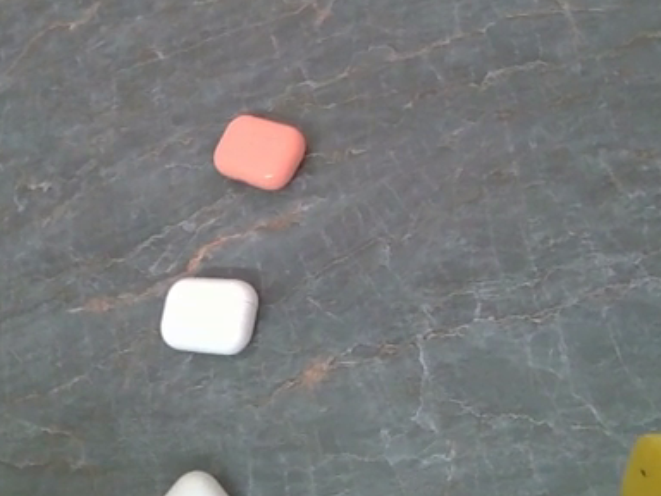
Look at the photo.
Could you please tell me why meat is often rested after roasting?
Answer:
Resting lets the juices settle back through the meat, so less is lost when it is carved.
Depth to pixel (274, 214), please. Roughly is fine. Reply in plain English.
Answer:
The camera is 17 inches from pixel (274, 214).
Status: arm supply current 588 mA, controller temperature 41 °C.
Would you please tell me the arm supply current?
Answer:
It is 588 mA.
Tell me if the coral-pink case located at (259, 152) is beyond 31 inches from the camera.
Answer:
no
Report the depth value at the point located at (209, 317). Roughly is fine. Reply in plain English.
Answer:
I'd estimate 15 inches.
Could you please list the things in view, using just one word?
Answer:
Cases
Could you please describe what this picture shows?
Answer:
Two small rounded cases, one coral-pink and one white, lie on a grey veined stone-look surface, with a white object and a yellow object partly visible at the edges.
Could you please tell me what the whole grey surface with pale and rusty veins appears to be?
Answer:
It appears to be a marble-look tabletop or countertop.
